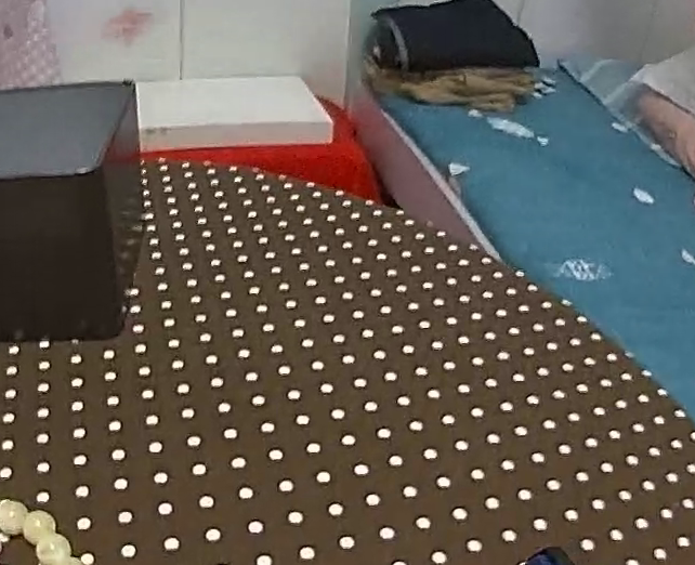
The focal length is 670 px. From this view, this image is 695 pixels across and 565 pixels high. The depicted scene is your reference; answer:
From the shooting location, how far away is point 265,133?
4.145 feet

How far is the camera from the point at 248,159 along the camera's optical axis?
4.115ft

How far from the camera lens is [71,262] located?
0.704 ft

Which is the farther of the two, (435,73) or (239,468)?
(435,73)

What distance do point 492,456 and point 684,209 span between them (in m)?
1.102

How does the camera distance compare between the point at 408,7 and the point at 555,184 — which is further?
the point at 408,7

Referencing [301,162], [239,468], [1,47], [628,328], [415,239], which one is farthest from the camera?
[301,162]

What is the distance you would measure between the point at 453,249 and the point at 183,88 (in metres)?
1.233

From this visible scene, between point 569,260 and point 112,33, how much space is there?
107.1 cm

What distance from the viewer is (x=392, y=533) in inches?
7.22

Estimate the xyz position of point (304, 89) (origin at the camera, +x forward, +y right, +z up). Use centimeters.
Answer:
(145.0, -8.5, 43.1)

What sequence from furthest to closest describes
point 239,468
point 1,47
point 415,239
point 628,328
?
point 1,47 > point 628,328 > point 415,239 > point 239,468

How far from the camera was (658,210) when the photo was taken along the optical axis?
3.581 feet

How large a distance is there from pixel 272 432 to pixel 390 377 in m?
0.052

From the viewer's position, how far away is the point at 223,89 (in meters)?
1.418

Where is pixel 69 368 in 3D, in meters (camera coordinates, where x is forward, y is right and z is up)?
(0.221, -0.098, -0.029)

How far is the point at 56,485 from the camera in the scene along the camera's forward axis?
0.179m

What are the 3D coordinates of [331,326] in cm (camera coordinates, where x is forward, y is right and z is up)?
(25.6, -0.6, -1.7)

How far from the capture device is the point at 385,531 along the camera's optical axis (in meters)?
0.184

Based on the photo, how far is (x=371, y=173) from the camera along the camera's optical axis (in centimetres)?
134.3

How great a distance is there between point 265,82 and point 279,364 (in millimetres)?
1329

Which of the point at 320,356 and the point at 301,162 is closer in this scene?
the point at 320,356

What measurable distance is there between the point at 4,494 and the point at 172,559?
0.188 ft
